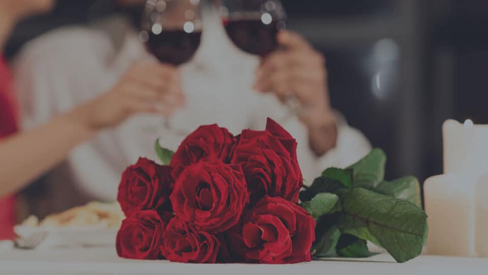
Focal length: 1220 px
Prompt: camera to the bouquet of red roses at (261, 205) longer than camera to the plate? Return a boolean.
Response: false

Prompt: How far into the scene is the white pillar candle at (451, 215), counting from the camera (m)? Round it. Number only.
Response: 1.5

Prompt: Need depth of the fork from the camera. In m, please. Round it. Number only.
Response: 1.6

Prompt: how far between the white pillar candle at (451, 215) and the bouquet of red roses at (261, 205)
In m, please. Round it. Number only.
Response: 0.3

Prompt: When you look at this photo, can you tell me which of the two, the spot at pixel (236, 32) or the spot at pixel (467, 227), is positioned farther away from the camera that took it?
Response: spot at pixel (236, 32)

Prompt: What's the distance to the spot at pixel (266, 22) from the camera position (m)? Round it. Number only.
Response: 2.2

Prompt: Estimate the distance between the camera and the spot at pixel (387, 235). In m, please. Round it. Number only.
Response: 1.3

